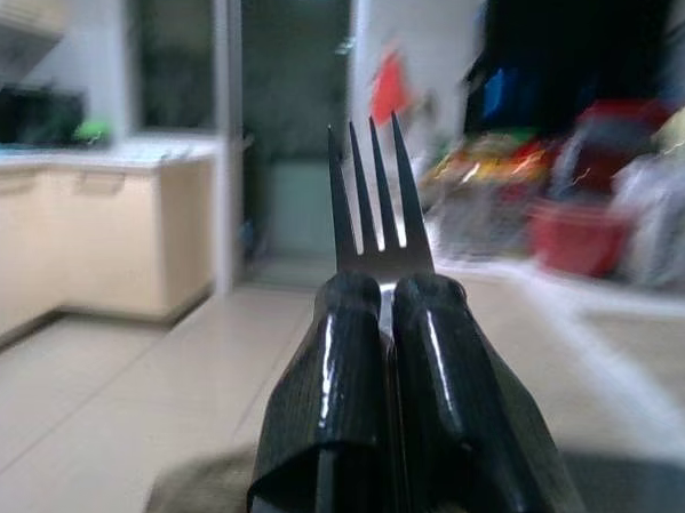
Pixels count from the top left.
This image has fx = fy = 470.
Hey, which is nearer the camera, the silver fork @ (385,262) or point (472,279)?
The silver fork @ (385,262)
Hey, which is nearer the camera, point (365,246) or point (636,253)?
Point (365,246)
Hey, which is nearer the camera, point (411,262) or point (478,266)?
Point (411,262)
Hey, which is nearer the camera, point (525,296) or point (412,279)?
Point (412,279)
